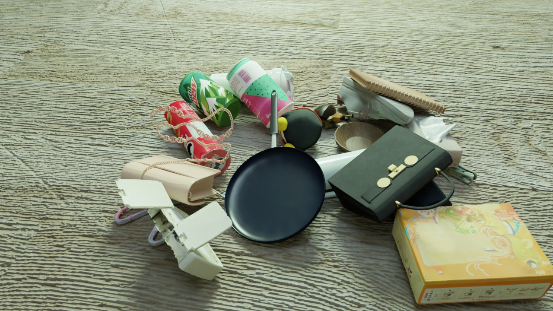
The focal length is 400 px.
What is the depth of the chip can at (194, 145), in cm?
89.9
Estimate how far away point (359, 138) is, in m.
0.888
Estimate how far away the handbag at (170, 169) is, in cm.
75.0
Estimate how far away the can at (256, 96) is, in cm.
94.9
